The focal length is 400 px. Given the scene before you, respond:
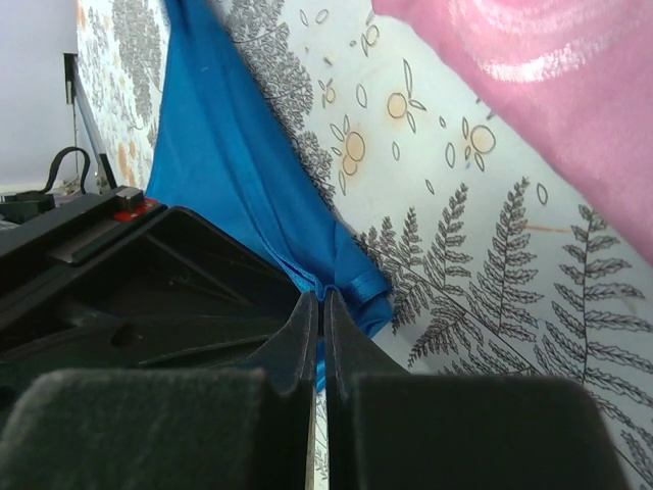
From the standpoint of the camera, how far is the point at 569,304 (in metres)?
0.099

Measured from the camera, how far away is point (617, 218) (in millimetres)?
83

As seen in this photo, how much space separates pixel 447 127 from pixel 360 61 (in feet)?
0.147

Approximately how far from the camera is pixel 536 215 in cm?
10.2

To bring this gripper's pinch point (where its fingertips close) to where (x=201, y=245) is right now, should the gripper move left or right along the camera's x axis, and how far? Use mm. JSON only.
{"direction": "left", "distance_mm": 52}

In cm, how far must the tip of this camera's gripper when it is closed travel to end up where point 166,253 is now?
6.2

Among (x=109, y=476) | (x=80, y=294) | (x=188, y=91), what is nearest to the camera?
(x=109, y=476)

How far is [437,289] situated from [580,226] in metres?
0.048

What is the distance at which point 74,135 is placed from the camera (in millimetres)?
740

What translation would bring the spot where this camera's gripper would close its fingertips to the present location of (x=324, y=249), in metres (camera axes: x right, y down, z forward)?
(0.001, -0.019, 0.017)

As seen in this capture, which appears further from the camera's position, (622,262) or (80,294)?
(80,294)

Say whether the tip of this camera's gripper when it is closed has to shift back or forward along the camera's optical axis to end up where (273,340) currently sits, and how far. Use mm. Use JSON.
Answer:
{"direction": "back", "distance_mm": 54}

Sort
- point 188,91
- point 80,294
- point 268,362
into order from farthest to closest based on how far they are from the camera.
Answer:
point 188,91
point 80,294
point 268,362

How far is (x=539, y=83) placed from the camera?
0.088 meters

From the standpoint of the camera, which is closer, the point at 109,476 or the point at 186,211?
the point at 109,476

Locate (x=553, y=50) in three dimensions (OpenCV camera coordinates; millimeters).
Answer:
(48, -42, 84)

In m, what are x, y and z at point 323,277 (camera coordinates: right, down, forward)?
(-0.001, 0.011, 0.167)

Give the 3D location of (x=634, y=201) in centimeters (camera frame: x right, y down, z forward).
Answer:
(6.2, -1.0, 8.0)

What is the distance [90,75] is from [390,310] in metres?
0.572

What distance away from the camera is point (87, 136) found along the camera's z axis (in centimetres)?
63.5

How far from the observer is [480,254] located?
116 millimetres

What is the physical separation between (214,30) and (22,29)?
1.839 feet

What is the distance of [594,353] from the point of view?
96 millimetres

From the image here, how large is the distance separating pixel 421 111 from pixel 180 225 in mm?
108

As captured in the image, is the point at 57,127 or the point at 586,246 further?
the point at 57,127

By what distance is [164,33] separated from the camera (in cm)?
28.7

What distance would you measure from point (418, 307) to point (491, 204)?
0.045 metres
